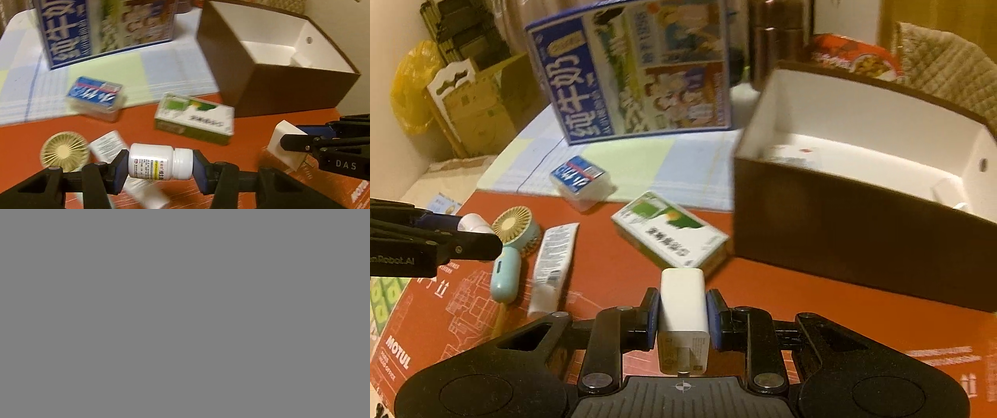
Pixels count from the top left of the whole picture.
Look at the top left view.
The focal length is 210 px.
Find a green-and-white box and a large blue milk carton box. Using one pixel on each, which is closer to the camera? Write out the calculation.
Green-and-white box: at (195, 121), depth ≈ 29.9 cm
Large blue milk carton box: at (111, 6), depth ≈ 33.8 cm
Depths: 29.9 < 33.8
Closer to the camera: green-and-white box
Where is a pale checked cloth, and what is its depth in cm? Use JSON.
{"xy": [26, 81], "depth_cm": 34.6}
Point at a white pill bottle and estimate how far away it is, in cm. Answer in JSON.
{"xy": [160, 161], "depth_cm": 13.6}
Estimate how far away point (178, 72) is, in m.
0.407
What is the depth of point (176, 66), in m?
0.419
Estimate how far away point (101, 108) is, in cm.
29.9
